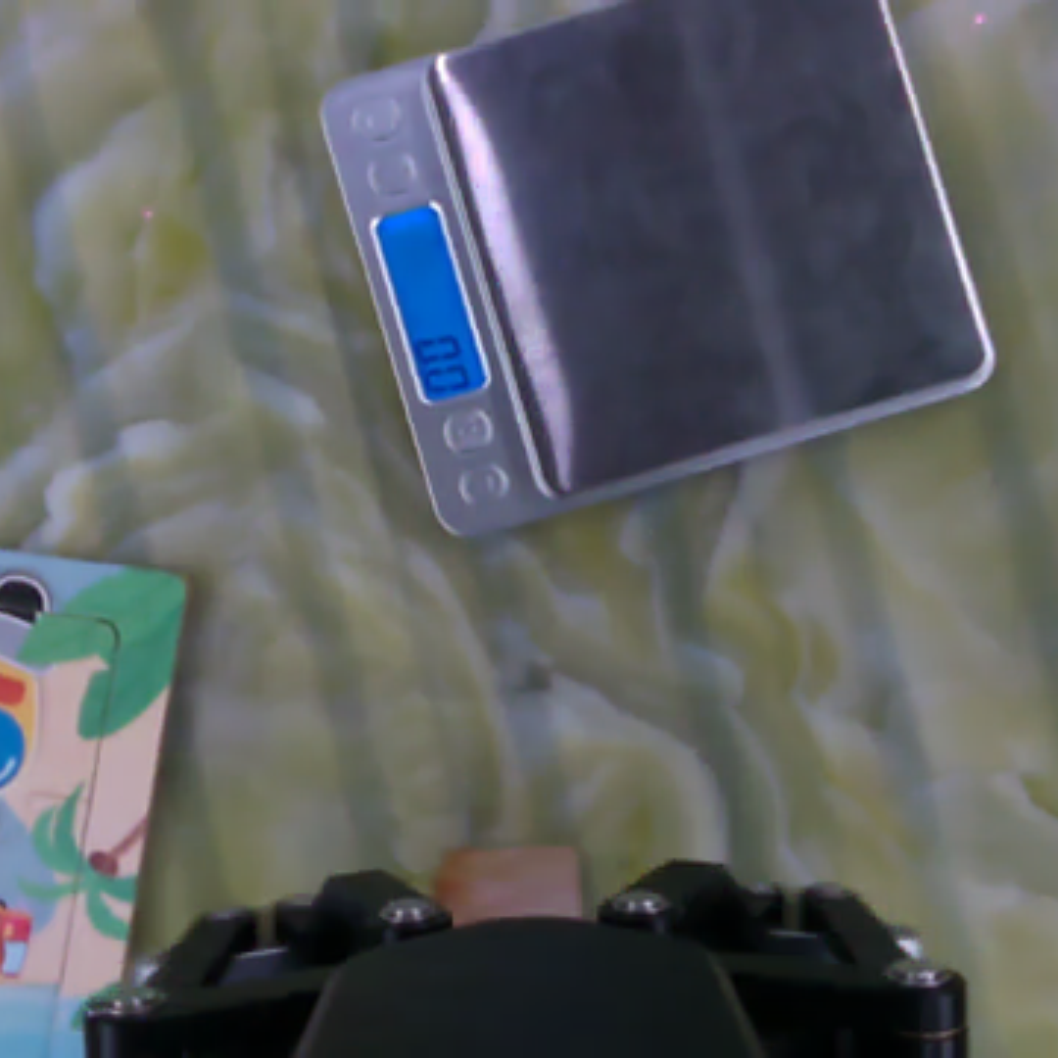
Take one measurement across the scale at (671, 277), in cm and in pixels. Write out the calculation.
Actual size ≈ 14.2 cm
Edges: (382, 317), (932, 157)
Size in the image = √((932 − 382)² + (317 − 157)²) = 573 px
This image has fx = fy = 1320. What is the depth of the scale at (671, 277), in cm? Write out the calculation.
Distance = focal length × actual size / size in the image = 1320 × 14.2 / 573 = 32.7 cm
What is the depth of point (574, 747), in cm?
34.3
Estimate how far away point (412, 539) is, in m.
0.343
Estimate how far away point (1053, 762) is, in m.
0.343
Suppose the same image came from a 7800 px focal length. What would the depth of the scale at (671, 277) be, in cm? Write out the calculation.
Distance = focal length × actual size / size in the image = 7800 × 14.2 / 573 = 193.3 cm
